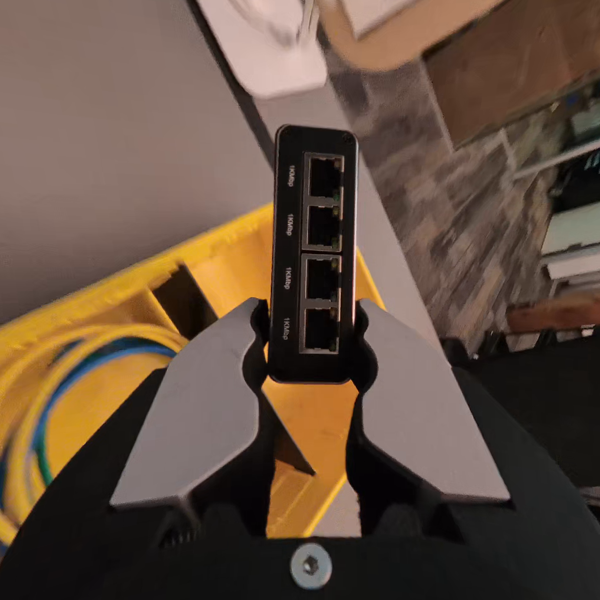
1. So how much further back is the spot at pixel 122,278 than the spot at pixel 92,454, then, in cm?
11.8
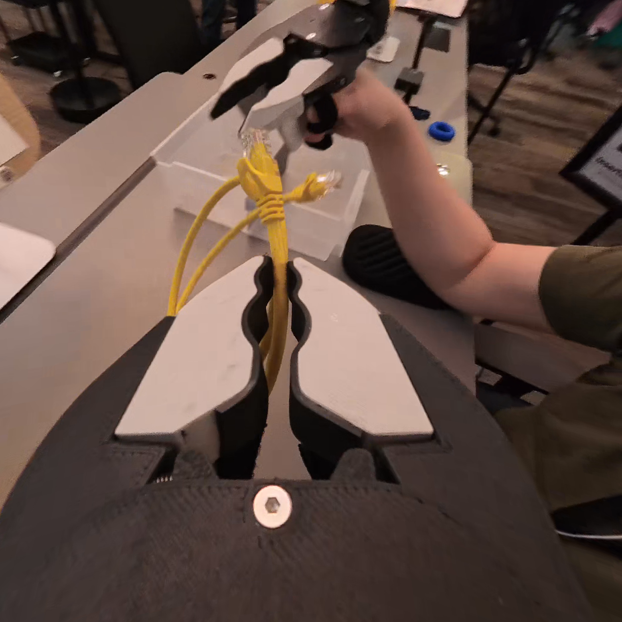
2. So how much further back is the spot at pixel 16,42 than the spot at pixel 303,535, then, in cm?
164.7
